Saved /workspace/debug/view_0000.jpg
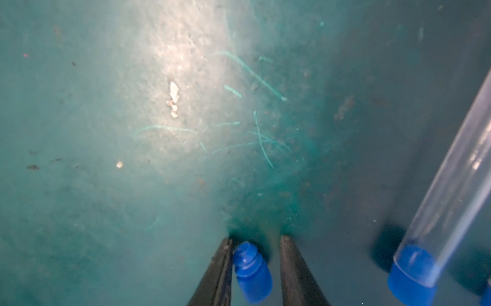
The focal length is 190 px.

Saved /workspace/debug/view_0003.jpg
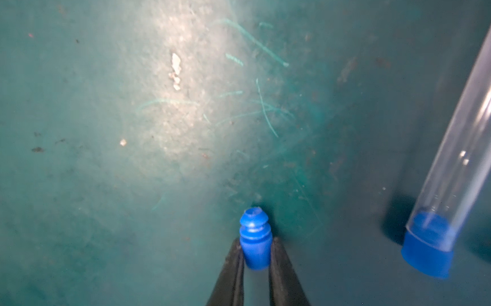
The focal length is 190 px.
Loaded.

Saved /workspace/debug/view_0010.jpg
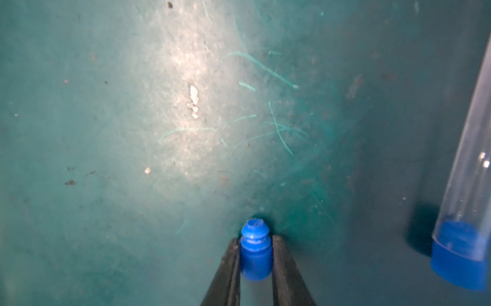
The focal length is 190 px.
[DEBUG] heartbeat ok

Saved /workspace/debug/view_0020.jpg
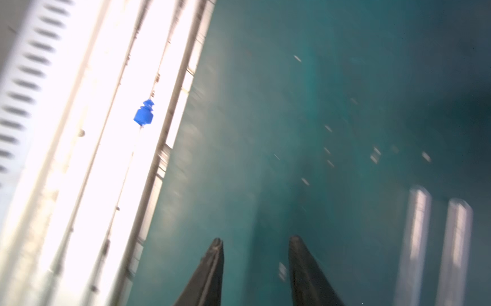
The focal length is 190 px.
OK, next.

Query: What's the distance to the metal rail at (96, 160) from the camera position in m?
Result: I'd say 0.167 meters.
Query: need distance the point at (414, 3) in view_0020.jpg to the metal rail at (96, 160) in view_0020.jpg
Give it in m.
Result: Around 0.377 meters.
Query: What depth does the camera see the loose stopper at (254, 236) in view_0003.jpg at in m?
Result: Around 0.087 meters.
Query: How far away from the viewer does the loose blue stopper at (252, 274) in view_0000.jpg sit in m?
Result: 0.092 meters, roughly.
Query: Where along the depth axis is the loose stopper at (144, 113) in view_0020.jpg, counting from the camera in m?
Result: It's 0.172 meters away.
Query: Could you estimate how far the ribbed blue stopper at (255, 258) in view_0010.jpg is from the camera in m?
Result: Maybe 0.088 meters.
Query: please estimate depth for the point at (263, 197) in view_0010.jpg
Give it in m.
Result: 0.094 meters from the camera.
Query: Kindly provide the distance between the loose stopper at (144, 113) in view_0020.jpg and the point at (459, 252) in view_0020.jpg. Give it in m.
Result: It's about 0.344 meters.
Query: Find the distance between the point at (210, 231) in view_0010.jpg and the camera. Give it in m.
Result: The depth is 0.101 meters.
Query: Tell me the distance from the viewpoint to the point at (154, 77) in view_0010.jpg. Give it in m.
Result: 0.090 meters or so.
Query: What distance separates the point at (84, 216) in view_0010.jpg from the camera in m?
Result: Depth: 0.110 meters.
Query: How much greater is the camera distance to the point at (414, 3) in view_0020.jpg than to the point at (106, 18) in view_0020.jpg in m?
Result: I'd say 0.041 meters.
